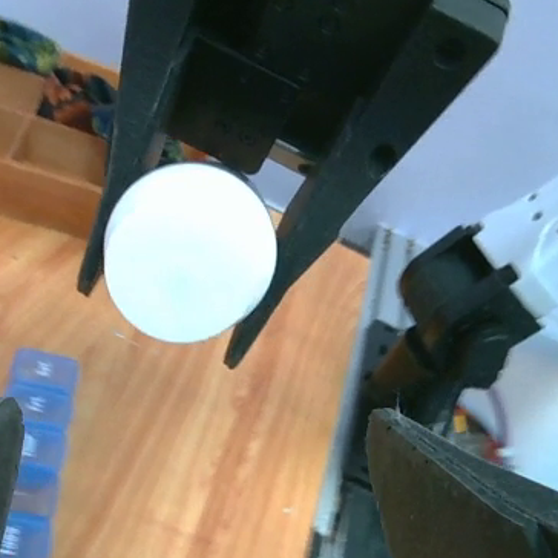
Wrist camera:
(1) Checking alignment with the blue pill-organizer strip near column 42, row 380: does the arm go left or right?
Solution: left
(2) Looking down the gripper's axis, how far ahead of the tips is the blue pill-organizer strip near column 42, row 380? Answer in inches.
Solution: 5.2 inches
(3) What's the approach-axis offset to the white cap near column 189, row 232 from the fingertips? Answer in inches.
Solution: 1.3 inches
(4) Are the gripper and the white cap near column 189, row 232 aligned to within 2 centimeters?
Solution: no
